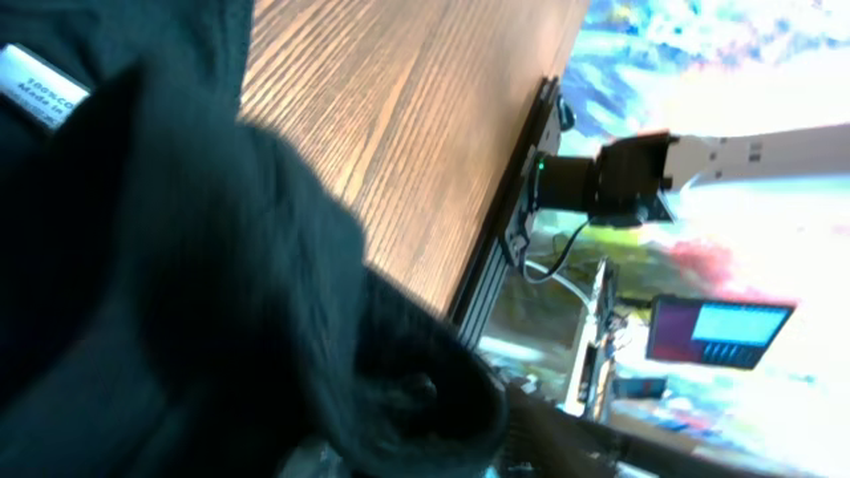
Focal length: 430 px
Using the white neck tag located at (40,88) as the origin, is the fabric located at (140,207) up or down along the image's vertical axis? down
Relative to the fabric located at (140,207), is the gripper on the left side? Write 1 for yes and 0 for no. 0
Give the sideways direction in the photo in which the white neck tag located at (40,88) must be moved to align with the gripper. right
